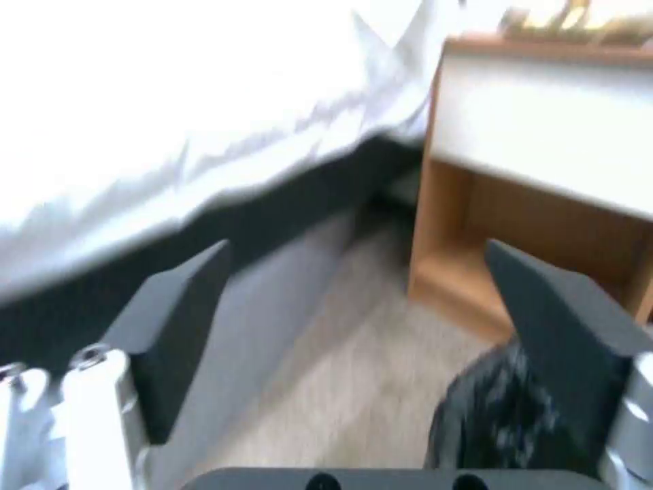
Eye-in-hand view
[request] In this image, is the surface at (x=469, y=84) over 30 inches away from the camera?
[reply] no
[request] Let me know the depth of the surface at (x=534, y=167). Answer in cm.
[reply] About 53.9 centimeters from the camera.
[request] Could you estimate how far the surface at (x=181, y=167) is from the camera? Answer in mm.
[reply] 300 millimeters or so.
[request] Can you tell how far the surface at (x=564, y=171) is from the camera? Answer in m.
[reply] Around 0.513 meters.
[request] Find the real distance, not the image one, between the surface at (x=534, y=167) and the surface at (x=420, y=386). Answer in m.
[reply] 0.336 meters
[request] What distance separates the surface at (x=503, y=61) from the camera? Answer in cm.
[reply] About 52.8 centimeters from the camera.
